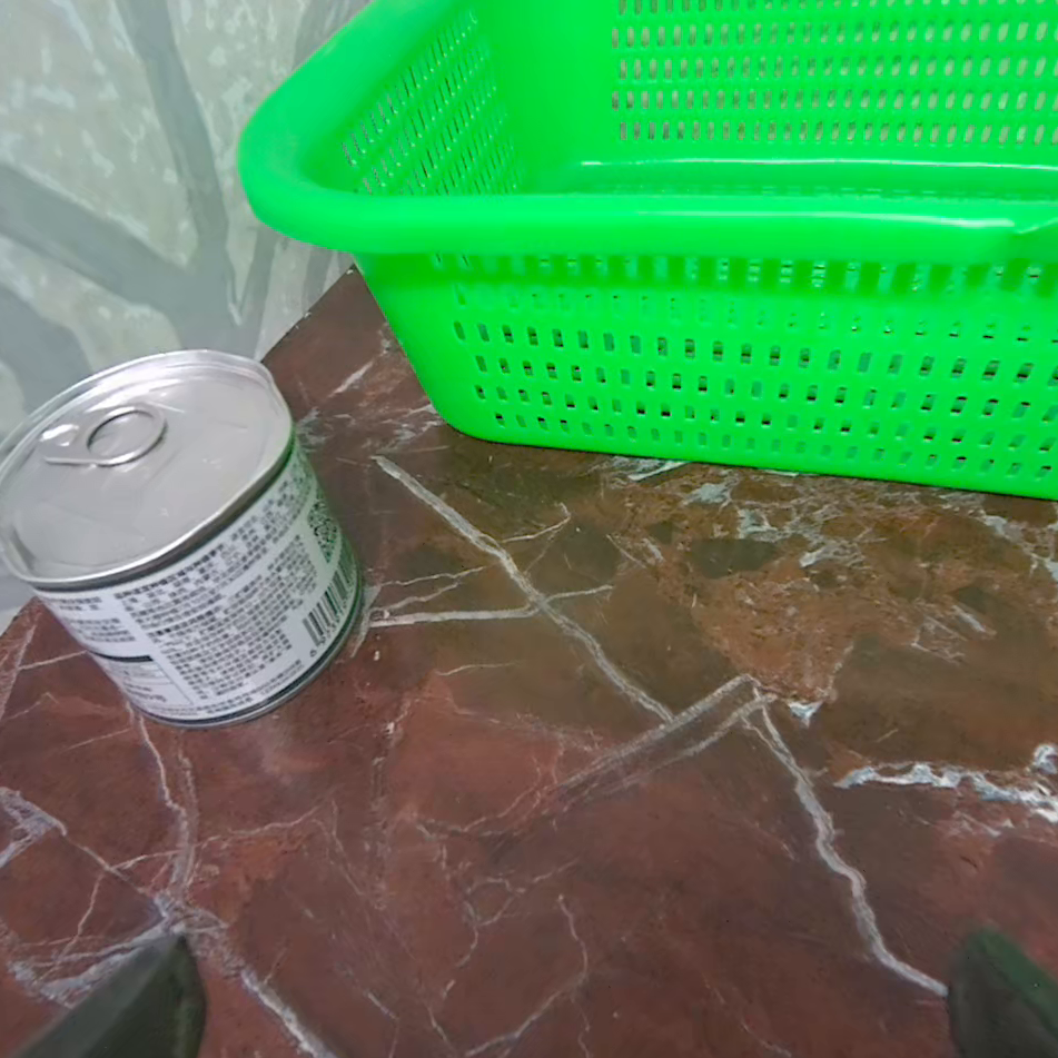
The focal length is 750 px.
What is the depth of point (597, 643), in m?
0.210
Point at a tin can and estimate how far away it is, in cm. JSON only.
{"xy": [149, 503], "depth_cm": 17.4}
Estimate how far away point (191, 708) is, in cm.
19.7
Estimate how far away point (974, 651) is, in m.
0.199
